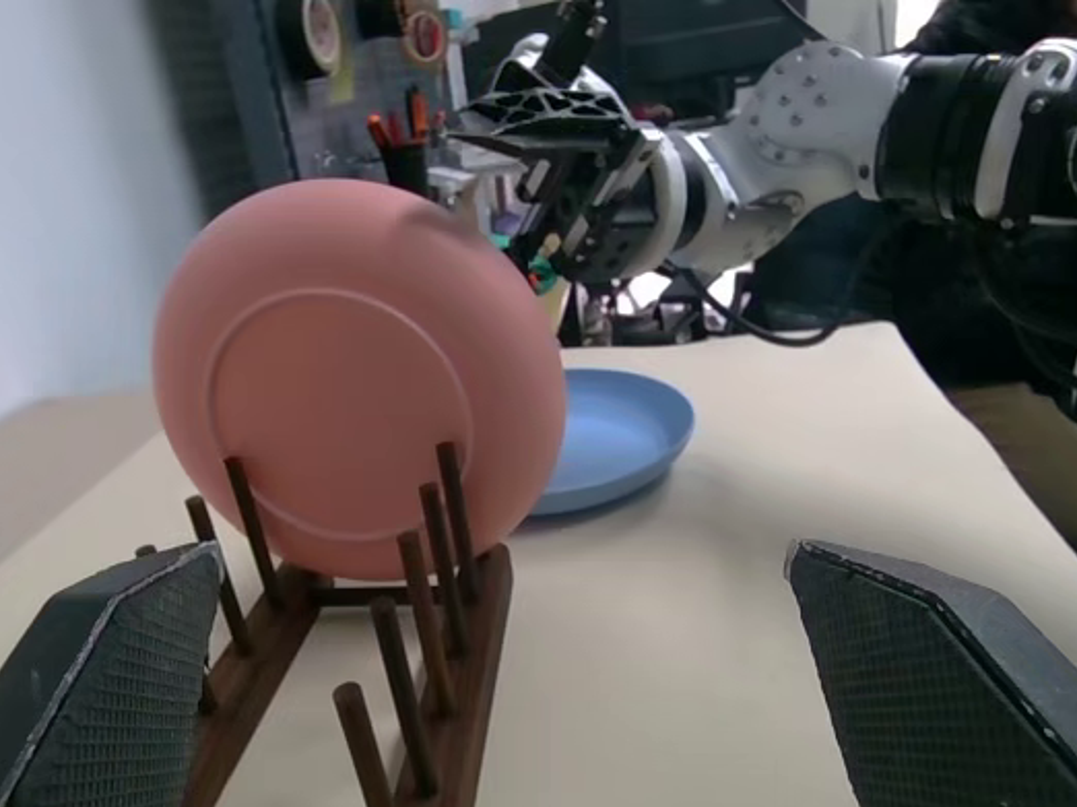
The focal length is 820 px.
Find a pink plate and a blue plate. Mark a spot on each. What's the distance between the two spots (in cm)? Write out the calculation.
Pink plate: at (343, 331), depth ~ 31.9 cm
Blue plate: at (628, 422), depth ~ 53.8 cm
Offset in the image plane ~ 16.5 cm
Depth offset = 53.8 - 31.9 = 21.9 cm
Total distance = sqrt(offset in the image plane**2 + depth offset**2) = sqrt(16.5**2 + 21.9**2) = 27.4 cm
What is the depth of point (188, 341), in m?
0.332
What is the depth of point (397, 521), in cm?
36.2
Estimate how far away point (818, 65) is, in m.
0.359
